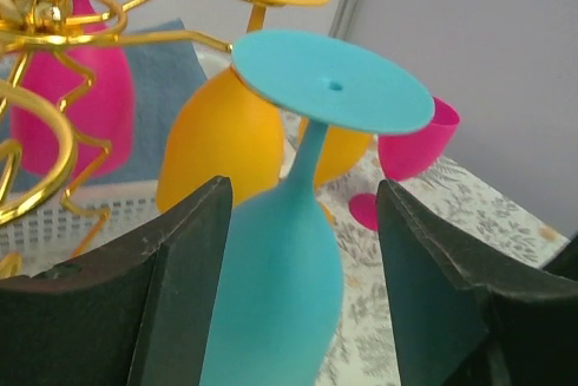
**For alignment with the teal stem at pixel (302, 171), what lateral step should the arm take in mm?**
1 millimetre to the right

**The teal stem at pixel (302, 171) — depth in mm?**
Around 186 millimetres

